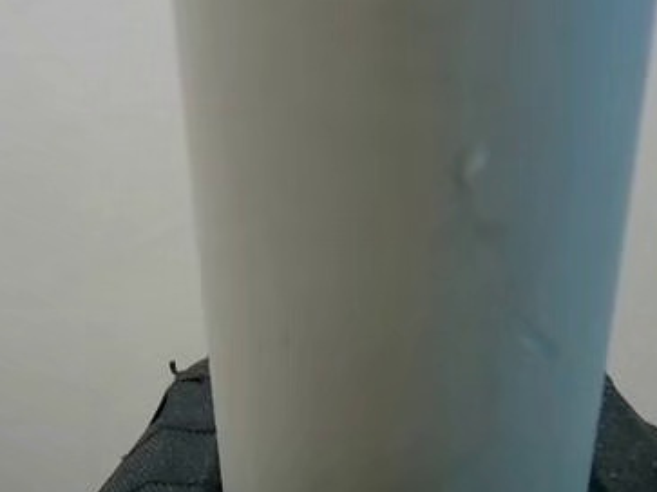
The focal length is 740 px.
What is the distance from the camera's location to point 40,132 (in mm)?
403

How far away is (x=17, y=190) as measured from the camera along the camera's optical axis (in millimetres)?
408

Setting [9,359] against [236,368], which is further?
[9,359]

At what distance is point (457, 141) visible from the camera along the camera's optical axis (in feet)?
0.174

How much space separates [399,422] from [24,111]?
396 millimetres

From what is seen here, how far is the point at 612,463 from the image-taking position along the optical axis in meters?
0.067

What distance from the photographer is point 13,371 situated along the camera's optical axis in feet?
1.388

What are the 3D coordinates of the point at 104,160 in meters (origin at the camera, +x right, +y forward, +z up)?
(-0.123, 0.403, 0.046)

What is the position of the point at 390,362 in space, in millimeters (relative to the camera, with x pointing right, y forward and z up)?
(4, 54, -9)

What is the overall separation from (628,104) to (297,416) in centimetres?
3.6

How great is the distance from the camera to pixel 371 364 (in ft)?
0.178

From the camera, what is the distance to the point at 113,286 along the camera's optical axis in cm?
41.2

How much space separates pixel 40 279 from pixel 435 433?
1.306 feet

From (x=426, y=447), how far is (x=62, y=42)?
0.391 metres

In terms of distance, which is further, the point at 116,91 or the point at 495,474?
the point at 116,91

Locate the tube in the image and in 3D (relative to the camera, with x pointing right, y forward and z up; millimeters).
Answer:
(415, 281), at (6, 54, -3)

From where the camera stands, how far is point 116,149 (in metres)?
0.402
